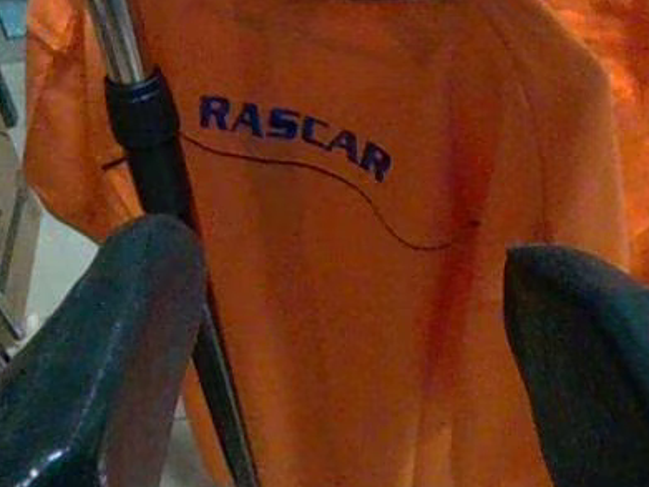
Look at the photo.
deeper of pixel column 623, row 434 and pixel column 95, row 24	pixel column 95, row 24
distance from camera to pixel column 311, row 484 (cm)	68.8
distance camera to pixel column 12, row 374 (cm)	6.7
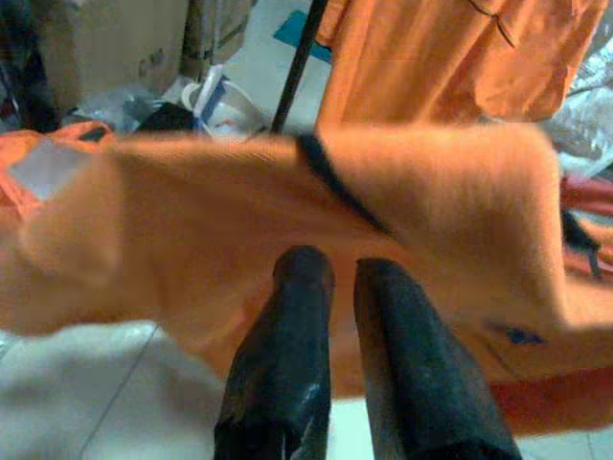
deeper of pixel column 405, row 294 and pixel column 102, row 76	pixel column 102, row 76
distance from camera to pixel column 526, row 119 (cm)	73.2
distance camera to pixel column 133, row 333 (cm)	77.8
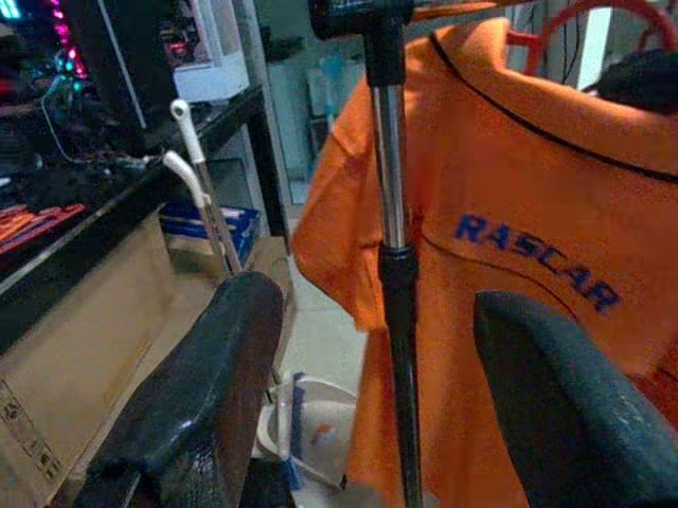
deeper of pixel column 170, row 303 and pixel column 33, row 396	pixel column 170, row 303
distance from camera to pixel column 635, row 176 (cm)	27.8
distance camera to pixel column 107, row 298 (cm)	69.3
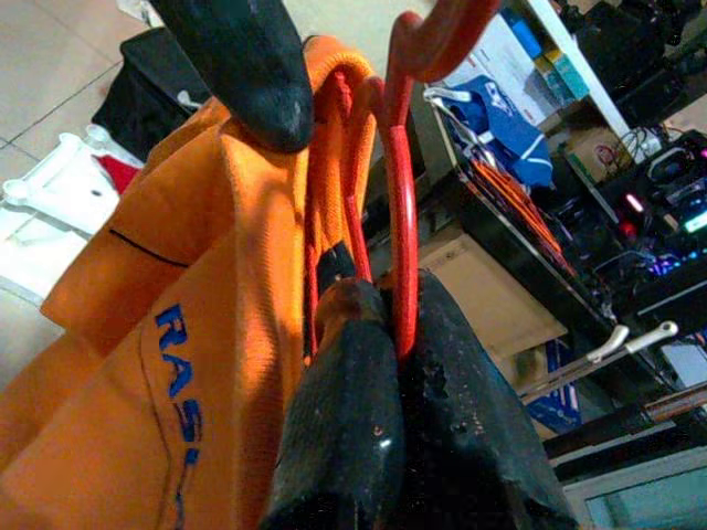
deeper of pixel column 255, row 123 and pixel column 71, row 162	pixel column 71, row 162
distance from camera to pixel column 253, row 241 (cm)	11.6
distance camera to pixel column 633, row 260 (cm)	112.6
